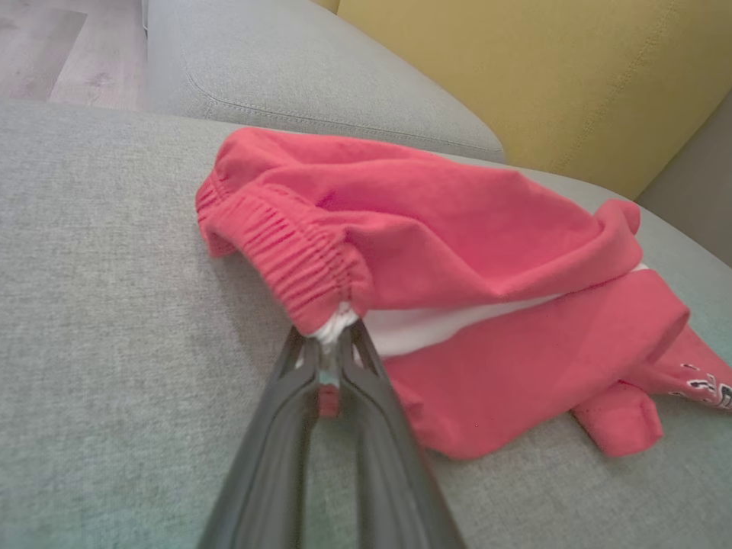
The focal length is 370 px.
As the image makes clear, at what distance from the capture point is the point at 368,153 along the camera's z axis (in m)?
0.20

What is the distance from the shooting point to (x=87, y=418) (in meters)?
0.09

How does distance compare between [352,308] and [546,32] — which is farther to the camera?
[546,32]

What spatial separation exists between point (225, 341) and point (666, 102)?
0.79 meters

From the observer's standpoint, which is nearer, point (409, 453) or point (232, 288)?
point (409, 453)

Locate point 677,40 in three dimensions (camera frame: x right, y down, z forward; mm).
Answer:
(448, -338, 568)

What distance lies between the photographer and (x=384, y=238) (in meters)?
0.10

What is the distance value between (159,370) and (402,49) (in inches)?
43.81

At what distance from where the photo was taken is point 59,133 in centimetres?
18.8

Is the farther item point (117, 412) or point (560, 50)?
point (560, 50)

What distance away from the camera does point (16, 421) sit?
8.3 cm

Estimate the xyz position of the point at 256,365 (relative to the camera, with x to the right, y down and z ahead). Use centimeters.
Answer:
(-3.6, 3.1, 12.0)

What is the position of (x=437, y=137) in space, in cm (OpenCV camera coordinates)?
(10.6, -20.4, 58.0)

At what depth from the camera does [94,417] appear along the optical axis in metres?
0.09

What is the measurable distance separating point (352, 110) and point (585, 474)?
0.48 metres

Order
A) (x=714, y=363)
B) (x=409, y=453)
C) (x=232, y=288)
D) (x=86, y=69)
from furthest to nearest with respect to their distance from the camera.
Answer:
(x=86, y=69) > (x=714, y=363) > (x=232, y=288) > (x=409, y=453)

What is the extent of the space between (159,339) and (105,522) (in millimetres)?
53

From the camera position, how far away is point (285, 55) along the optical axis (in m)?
0.54

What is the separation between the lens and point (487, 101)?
2.546 ft

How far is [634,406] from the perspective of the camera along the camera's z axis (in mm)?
150

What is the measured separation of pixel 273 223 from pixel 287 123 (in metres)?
0.41

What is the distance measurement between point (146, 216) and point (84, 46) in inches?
64.78

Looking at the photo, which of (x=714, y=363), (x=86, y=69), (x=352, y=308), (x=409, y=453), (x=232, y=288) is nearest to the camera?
(x=409, y=453)
